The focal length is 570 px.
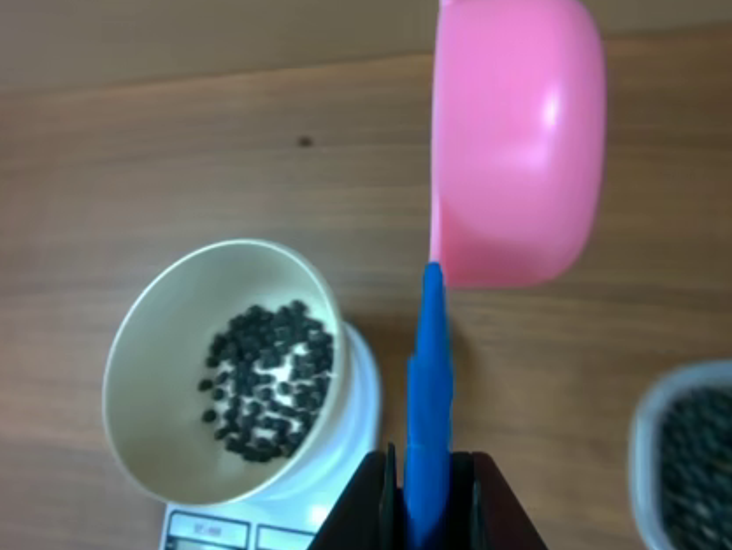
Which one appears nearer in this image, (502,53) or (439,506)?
(439,506)

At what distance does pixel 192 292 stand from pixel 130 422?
94 millimetres

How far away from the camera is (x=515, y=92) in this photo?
104mm

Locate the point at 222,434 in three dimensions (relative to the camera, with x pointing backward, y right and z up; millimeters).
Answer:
(-419, -100, -114)

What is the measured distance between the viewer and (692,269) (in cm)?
37.4

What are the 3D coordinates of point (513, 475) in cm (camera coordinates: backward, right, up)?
(-37.4, 10.0, -13.5)

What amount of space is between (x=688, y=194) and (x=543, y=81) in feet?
1.162

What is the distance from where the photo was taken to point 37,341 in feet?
1.897

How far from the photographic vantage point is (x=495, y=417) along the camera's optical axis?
0.392m

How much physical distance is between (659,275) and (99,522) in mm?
475

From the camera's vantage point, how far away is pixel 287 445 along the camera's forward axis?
0.397 m

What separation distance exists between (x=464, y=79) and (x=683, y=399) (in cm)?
26.9

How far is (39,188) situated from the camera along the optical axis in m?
0.657

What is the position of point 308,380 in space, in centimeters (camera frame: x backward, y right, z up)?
(-40.8, -3.9, -7.4)

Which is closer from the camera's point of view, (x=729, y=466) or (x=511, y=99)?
(x=511, y=99)

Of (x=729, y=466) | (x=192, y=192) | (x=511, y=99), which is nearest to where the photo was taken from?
(x=511, y=99)

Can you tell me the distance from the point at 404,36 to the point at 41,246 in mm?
427

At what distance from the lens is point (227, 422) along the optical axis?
0.420m

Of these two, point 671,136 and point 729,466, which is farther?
point 671,136

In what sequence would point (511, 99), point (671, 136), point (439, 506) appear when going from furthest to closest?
point (671, 136), point (511, 99), point (439, 506)

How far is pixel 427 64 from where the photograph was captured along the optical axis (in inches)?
20.54

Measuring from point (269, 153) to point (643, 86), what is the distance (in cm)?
33.7

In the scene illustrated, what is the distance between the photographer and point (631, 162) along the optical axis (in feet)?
1.367
